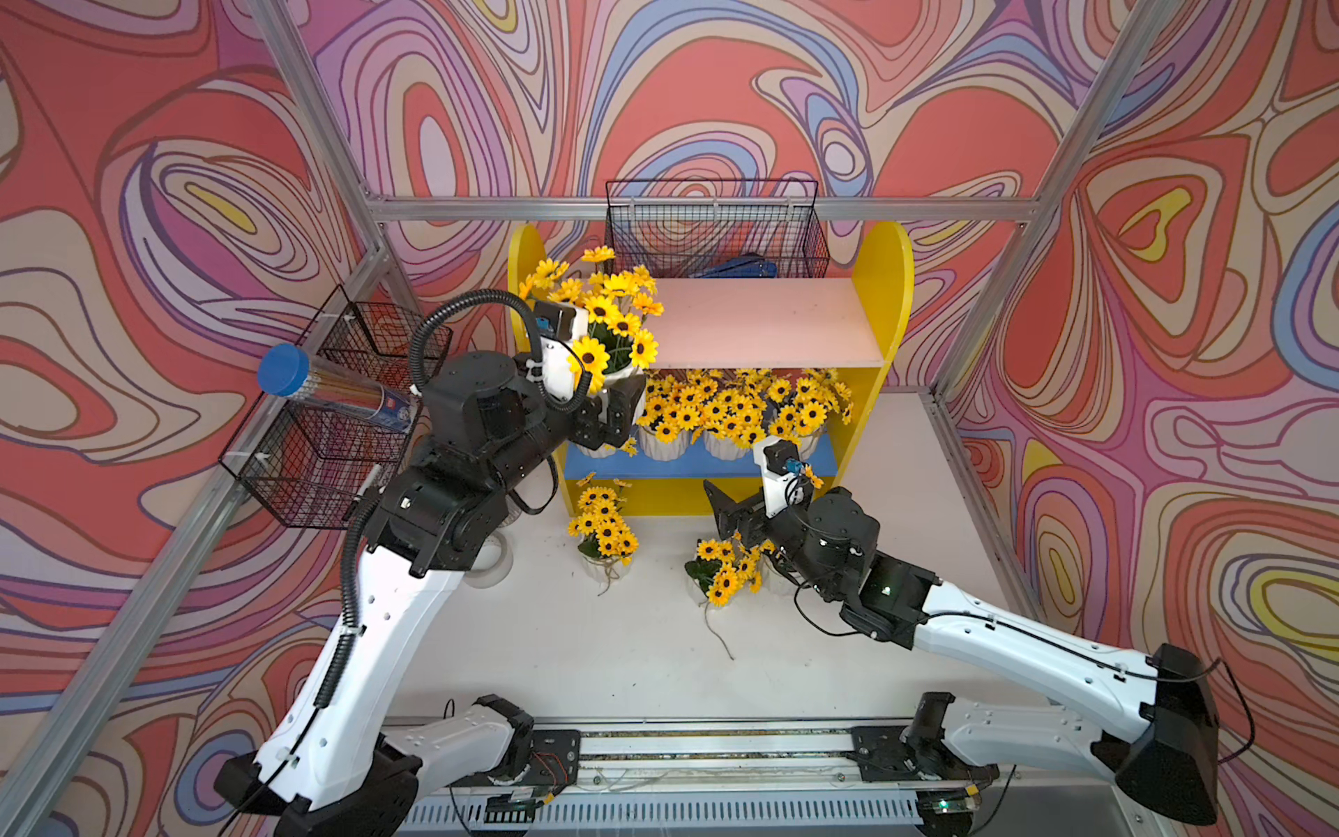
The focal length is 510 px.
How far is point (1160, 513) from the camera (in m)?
0.698
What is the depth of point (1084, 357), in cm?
83.1
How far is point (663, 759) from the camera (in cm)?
76.1
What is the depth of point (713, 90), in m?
0.800
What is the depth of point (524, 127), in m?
0.834
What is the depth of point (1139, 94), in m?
0.738
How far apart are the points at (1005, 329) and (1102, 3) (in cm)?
50.8
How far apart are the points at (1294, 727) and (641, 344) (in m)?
0.815
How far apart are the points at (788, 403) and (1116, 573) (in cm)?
54.9
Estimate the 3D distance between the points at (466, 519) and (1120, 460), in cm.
91.1
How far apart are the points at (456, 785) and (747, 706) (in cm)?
43.4
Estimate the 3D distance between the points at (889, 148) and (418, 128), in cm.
77.8
